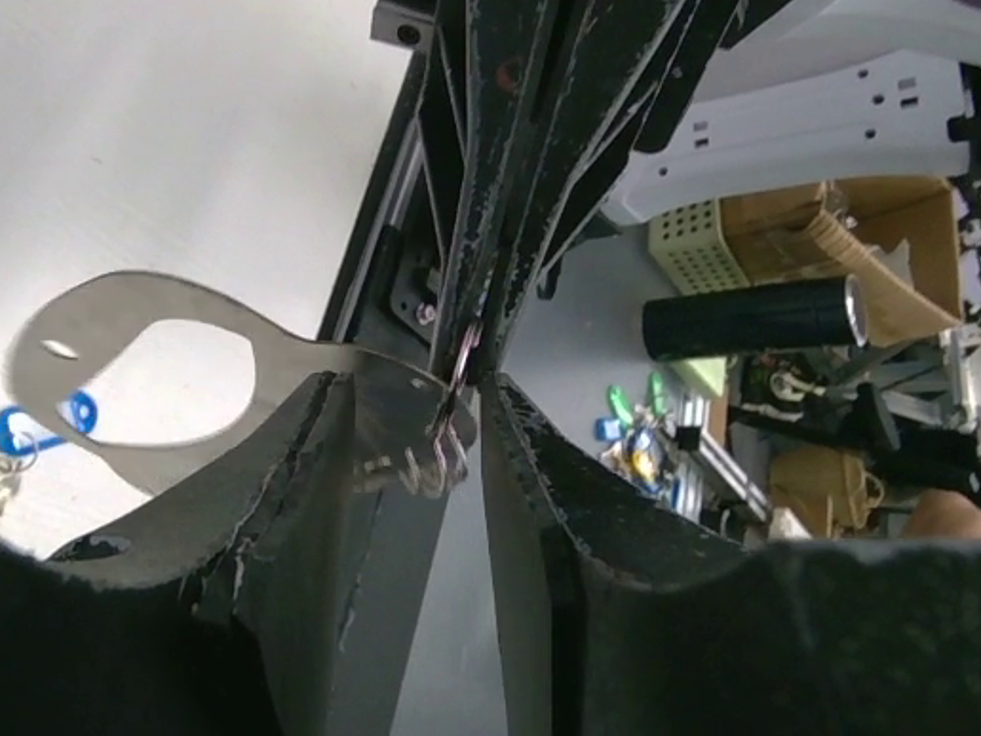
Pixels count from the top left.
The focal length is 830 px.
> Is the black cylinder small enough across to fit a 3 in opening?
yes
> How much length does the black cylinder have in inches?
8.3 in
